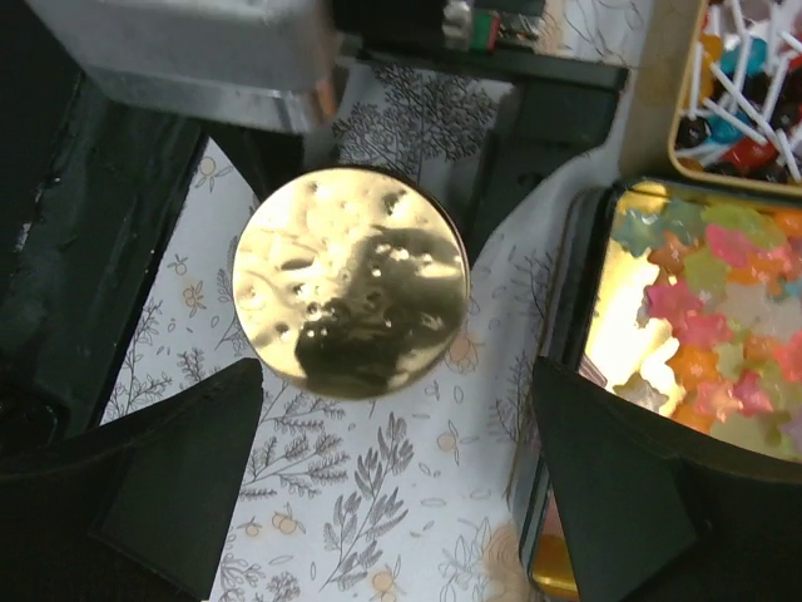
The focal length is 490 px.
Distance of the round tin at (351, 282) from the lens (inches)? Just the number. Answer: 6.6
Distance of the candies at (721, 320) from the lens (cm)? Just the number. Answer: 21.3
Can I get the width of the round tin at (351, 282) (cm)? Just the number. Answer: 8.0
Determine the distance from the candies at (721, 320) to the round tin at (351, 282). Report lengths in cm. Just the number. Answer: 16.4
